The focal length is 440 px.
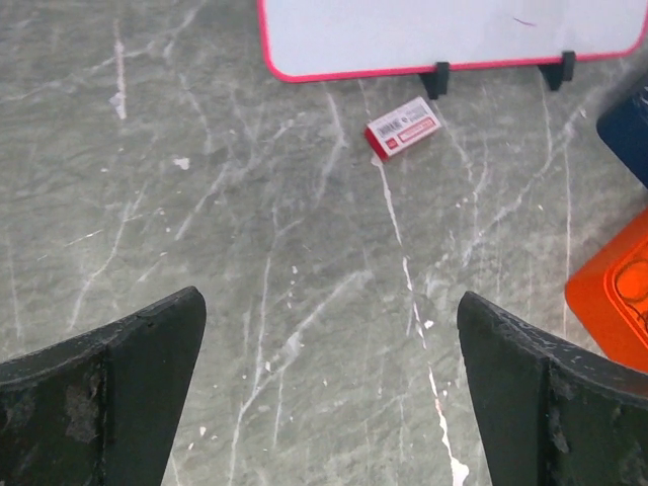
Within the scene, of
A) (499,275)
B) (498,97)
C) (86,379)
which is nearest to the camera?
(86,379)

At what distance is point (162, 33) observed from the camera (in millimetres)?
420

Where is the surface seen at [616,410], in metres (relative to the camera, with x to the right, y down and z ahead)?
(0.042, 0.024, 0.060)

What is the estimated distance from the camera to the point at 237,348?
35.5 centimetres

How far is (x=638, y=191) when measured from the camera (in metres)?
0.467

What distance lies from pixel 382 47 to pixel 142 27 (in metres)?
0.226

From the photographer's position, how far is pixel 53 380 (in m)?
0.076

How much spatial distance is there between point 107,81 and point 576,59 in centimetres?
47.4

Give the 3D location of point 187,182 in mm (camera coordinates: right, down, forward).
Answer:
(-117, -52, 385)

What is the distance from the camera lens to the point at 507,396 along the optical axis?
100 mm

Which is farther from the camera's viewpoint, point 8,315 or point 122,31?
point 122,31

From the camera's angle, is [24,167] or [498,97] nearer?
[24,167]

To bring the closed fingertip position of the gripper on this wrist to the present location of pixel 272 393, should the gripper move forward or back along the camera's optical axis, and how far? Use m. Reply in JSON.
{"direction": "forward", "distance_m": 0.201}

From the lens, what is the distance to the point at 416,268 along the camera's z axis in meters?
0.398

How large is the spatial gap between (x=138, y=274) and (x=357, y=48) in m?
0.281

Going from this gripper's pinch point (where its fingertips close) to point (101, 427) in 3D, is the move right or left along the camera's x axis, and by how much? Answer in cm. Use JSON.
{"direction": "left", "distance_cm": 4.7}

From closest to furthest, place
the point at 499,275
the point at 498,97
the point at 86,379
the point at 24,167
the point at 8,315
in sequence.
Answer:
the point at 86,379 < the point at 8,315 < the point at 24,167 < the point at 499,275 < the point at 498,97

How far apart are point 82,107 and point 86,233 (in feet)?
0.374

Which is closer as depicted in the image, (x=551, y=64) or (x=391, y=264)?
(x=391, y=264)

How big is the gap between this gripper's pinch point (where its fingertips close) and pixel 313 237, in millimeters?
242

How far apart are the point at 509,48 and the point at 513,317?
417mm

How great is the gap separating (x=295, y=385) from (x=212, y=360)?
0.069m

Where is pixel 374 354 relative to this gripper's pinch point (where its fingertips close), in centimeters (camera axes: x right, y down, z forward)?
(4.1, 7.7, 22.2)

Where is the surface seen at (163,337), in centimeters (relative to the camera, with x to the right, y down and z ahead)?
(-4.2, 2.5, 11.8)

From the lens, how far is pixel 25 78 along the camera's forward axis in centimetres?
38.7

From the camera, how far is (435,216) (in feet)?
1.366

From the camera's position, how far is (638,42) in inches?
18.26
